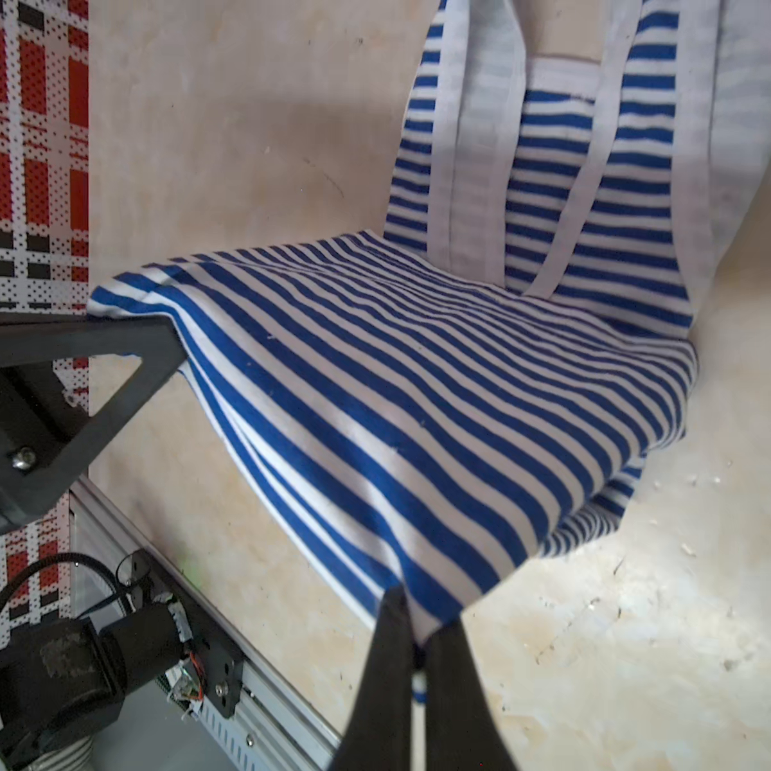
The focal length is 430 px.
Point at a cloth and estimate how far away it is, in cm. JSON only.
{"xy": [442, 378], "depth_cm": 13.9}
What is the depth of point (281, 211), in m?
0.313
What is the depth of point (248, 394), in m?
0.130
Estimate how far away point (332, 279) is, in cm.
18.7
